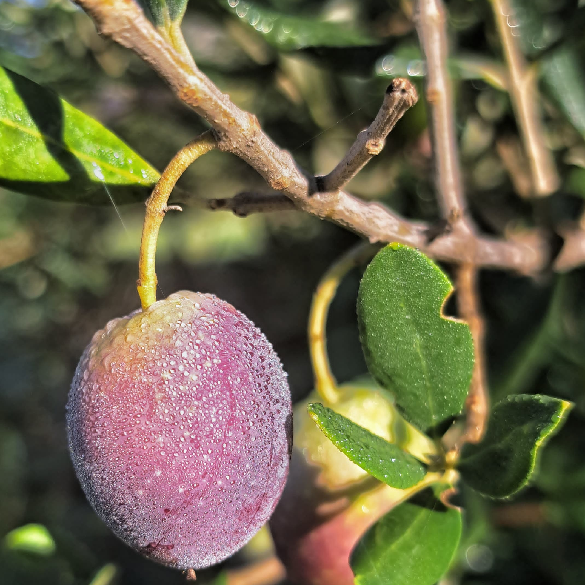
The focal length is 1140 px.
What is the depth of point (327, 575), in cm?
13.0
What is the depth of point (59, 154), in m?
0.098
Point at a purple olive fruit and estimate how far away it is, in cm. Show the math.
Position in the image: (180, 429)
Endpoints: (175, 294), (189, 569)
Apparent span = √((189 - 175)² + (569 - 294)²) = 275 px
Actual span ≈ 2.5 cm
Distance = focal length · actual span / apparent span = 1140 · 2.5 / 275 = 10.4 cm
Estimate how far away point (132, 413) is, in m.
0.100
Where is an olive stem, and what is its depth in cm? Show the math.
Position in the image: (161, 210)
Endpoints: (141, 307), (196, 139)
Apparent span = √((196 - 141)² + (307 - 139)²) = 177 px
Actual span ≈ 1.4 cm
Distance = focal length · actual span / apparent span = 1140 · 1.4 / 177 = 9.0 cm
